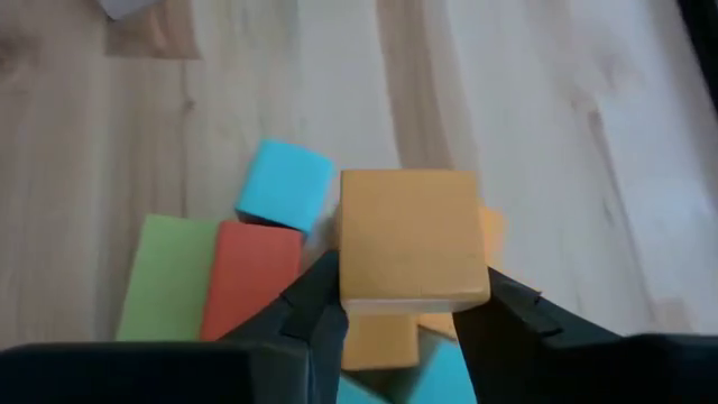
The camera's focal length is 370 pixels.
<question>If this were one lens of a stereo pair, which would show the larger disparity between left and right images: the teal cube located at (285, 184) or the orange cube located at (410, 238)?</question>
<answer>the orange cube</answer>
<question>Which direction, left or right, would you tug the green block located at (168, 278) to get it farther from the middle of the image?</question>
<answer>left</answer>
<question>Pulled directly away from the camera, would the orange cube located at (410, 238) lead the way ahead of the red block located at (249, 278)?</question>
<answer>no</answer>
<question>If the image were spun half a turn in its own plane, would the teal cube located at (285, 184) lie to the right or left of the green block located at (168, 278)?</question>
<answer>left</answer>
<question>From the camera's view, which of left or right makes the statement 'the orange cube located at (410, 238) lies to the ___ of the teal cube located at (285, 184)' untrue?</question>
<answer>left</answer>
<question>Which of the two gets the larger horizontal pixel coordinate, the red block located at (249, 278) or the orange cube located at (410, 238)?</question>
<answer>the orange cube</answer>
